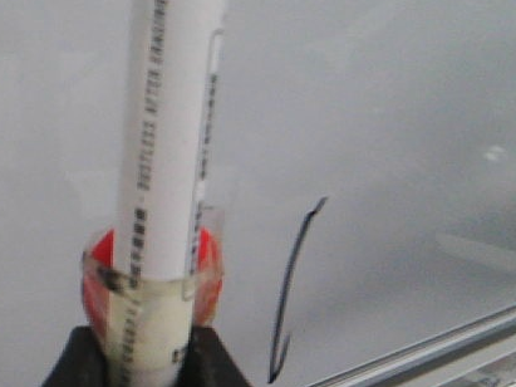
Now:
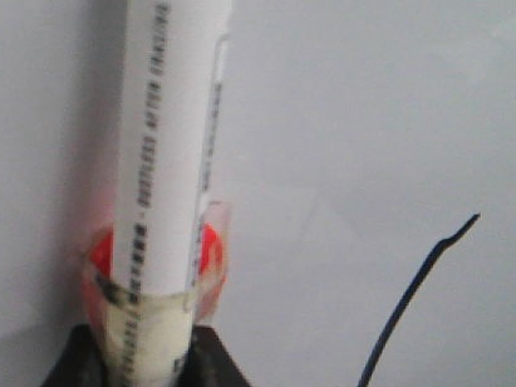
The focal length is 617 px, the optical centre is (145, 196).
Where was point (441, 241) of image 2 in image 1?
[309, 213]
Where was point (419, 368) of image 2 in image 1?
[309, 283]
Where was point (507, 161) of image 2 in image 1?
[334, 169]
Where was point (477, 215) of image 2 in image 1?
[326, 197]
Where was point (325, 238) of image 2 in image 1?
[250, 223]
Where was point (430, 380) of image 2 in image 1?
[316, 289]
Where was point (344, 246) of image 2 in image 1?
[259, 225]
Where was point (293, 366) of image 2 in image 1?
[241, 292]
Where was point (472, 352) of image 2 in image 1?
[337, 269]
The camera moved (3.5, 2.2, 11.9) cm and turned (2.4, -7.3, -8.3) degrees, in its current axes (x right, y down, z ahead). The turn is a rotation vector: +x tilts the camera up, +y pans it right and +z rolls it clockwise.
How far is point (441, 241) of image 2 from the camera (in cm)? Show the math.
Same point in image 1: (309, 213)
Lens distortion: small
Without the rotation = (309, 213) rotated by (-2.4, 7.3, 8.3) degrees = (391, 271)
Shift in x = 391 − 441 = -50 px
Pixels from centre = 391 − 145 = 246 px
Depth = (focal length × move right − pixels from centre × move ahead) ÷ shift = (617 × 3.5 − 246 × 11.9) ÷ (-50) = (2159.5 − 2927.4) ÷ (-50) = -767.9 ÷ (-50) = 15.4 cm
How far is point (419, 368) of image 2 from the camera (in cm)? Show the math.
Same point in image 1: (309, 283)
Lens distortion: small
Without the rotation = (309, 283) rotated by (-2.4, 7.3, 8.3) degrees = (381, 344)
Shift in x = 381 − 419 = -38 px
Pixels from centre = 381 − 145 = 236 px
Depth = (focal length × move right − pixels from centre × move ahead) ÷ shift = (617 × 3.5 − 236 × 11.9) ÷ (-38) = (2159.5 − 2808.4) ÷ (-38) = -648.9 ÷ (-38) = 17.1 cm
